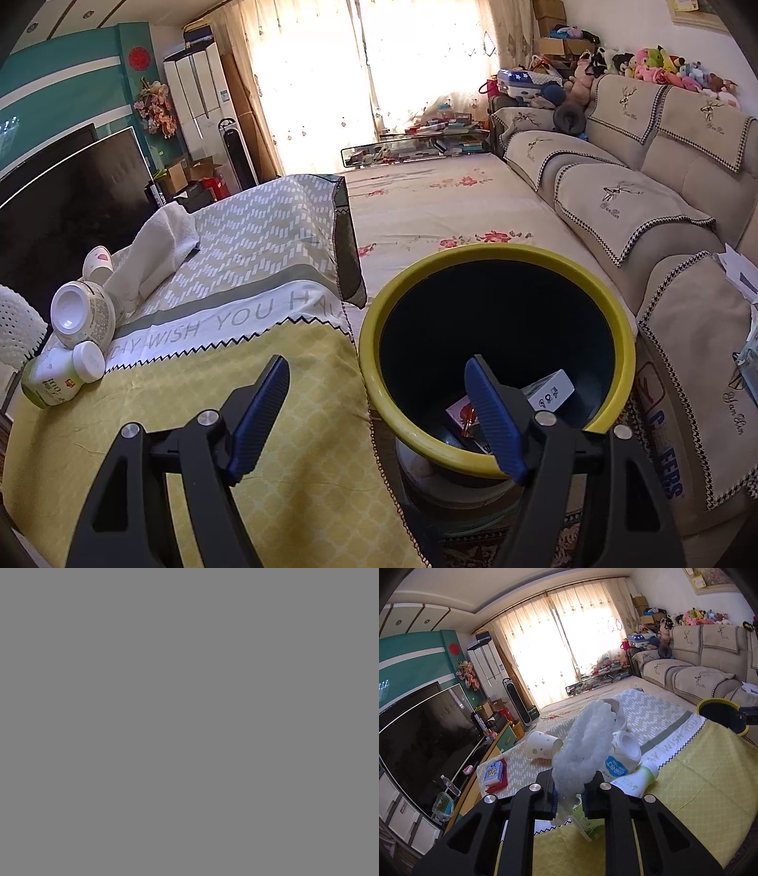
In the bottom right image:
Say the depth of the green label at (593, 826). (Unit: centimeters)
14.3 cm.

What's the camera's distance to the point at (627, 659)? (Unit: centimeters)
249.4 cm.

If you measured from the camera, would the tipped paper cup at (542, 746) or the round white jar at (622, 753) be closer?
The round white jar.

How far into the scene is the red-and-blue box at (495, 774), counting from the camera? (Unit: centimeters)
35.1 cm.

For the log: distance between the tipped paper cup at (542, 746) and the round white jar at (622, 753)? (Unit: centimeters)
20.8 cm.

Do you think the point at (525, 770) or the point at (586, 717) is closer to the camera?
The point at (586, 717).

Give me the range from the camera to the point at (537, 815). (Unit: centimeters)
6.3 cm.

